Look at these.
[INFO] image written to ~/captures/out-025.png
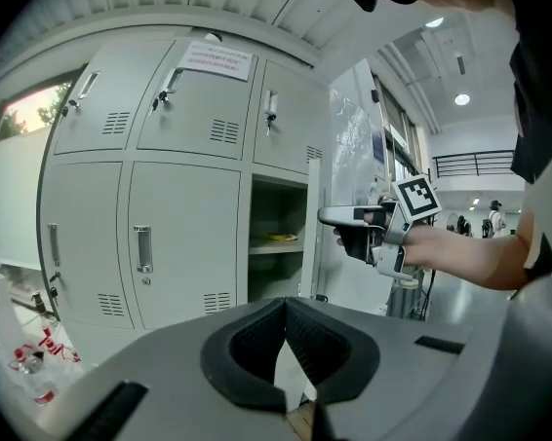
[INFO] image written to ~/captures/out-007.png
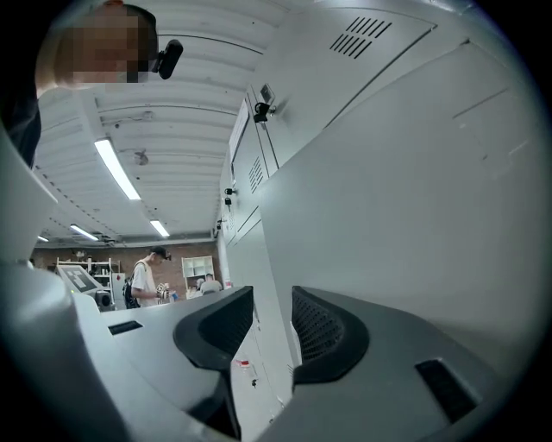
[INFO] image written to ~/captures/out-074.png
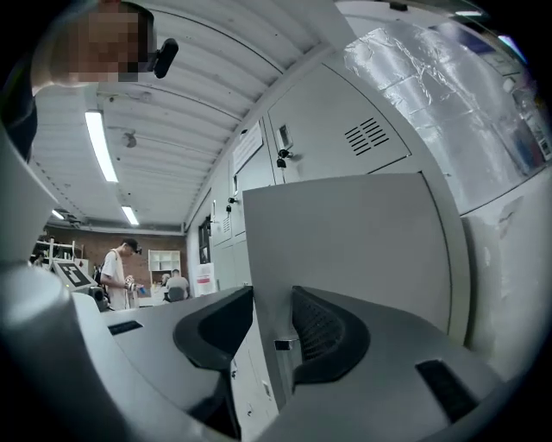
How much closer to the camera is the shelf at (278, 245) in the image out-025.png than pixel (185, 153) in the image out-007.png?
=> 1.014 m.
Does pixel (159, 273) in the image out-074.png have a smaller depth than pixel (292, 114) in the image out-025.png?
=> Nope.
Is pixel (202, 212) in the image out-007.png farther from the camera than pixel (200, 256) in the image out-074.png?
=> Nope.
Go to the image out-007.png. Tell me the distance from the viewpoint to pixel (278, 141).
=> 0.196 m.
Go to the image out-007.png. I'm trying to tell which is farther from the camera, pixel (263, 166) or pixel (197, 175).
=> Pixel (197, 175).
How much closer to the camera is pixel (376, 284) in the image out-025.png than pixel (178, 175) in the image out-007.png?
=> 1.290 m.
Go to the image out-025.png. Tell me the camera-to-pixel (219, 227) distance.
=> 0.349 m.
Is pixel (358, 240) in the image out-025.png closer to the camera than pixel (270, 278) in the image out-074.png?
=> Nope.
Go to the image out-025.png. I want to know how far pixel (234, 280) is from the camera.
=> 0.367 m.
